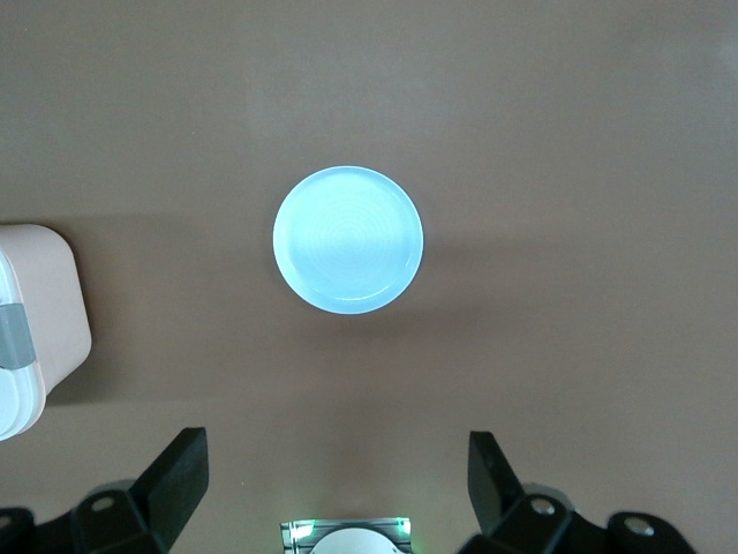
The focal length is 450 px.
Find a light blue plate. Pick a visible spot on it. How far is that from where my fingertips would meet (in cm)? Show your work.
Where the fingertips would meet: pixel (342, 441), depth: about 16.4 cm
Light blue plate: pixel (347, 225), depth: about 55.9 cm
Ahead = object depth - fingertip depth = 55.9 - 16.4 = 39.5 cm
Right of the fingertips: about -2.0 cm
Down from the fingertips: about -12.6 cm
Total distance = sqrt(ahead^2 + right^2 + down^2) = sqrt(39.5^2 + (-2.0)^2 + (-12.6)^2) = 41.5 cm
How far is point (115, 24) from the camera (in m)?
0.51
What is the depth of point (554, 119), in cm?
53.1
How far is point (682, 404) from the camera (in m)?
0.63
